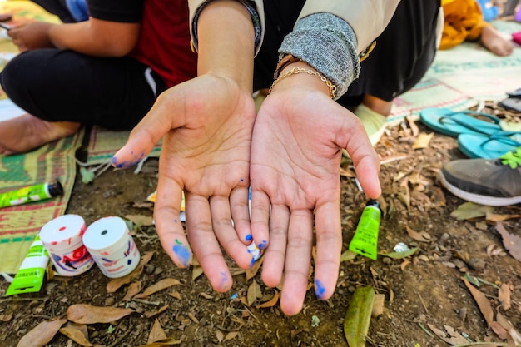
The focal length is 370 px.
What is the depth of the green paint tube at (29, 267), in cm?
41.7
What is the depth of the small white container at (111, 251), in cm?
41.6
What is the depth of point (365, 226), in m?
0.46
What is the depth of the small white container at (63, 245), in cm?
41.6
